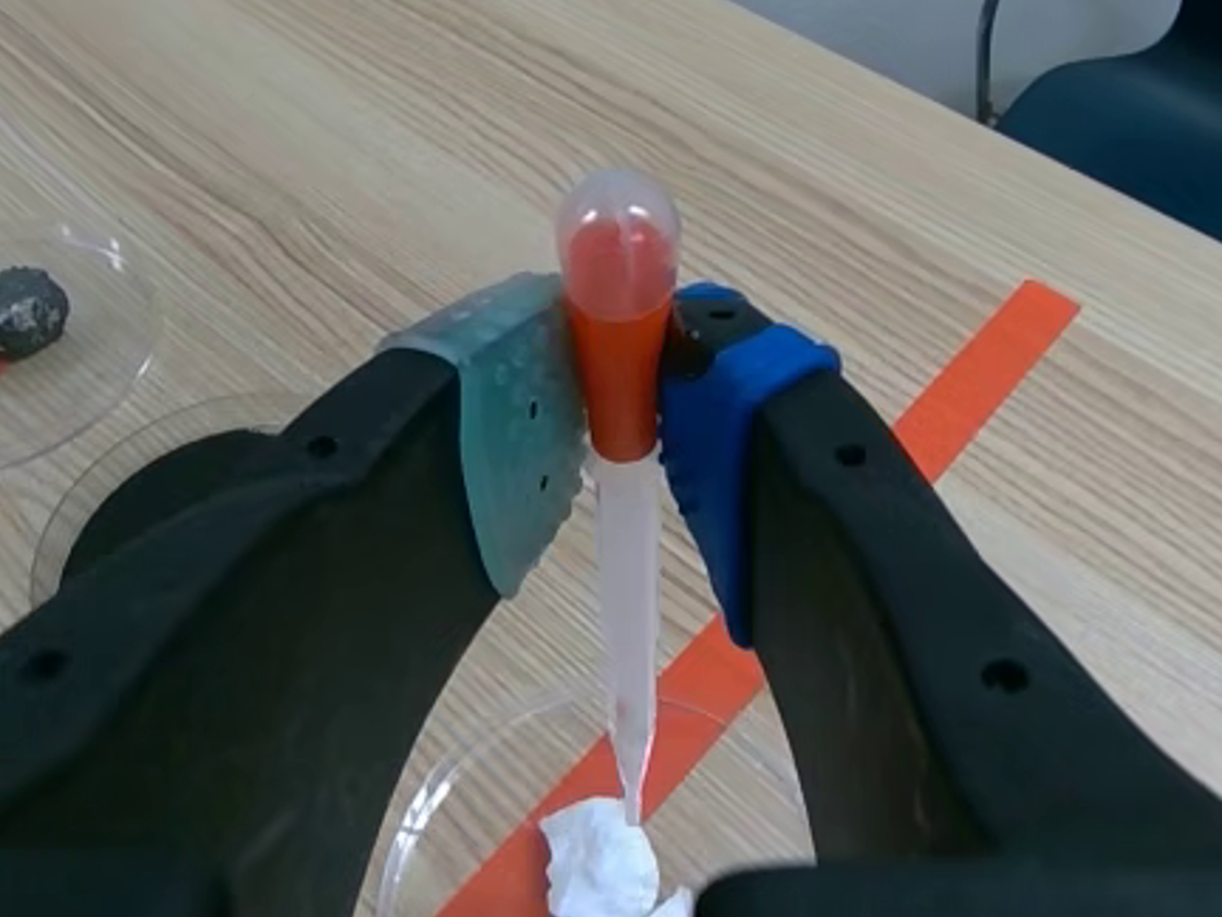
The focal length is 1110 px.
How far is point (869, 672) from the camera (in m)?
0.069
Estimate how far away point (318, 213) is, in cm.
36.6
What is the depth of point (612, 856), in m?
0.219
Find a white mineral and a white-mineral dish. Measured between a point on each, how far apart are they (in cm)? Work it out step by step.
White mineral: pixel (603, 864), depth ≈ 21.9 cm
White-mineral dish: pixel (411, 870), depth ≈ 22.8 cm
Difference in the image plane ≈ 4.1 cm
Depth difference = 22.8 − 21.9 = 0.9 cm
Distance = √(difference in the image plane² + depth difference²) = √(4.1² + 0.9²) = 4.2 cm
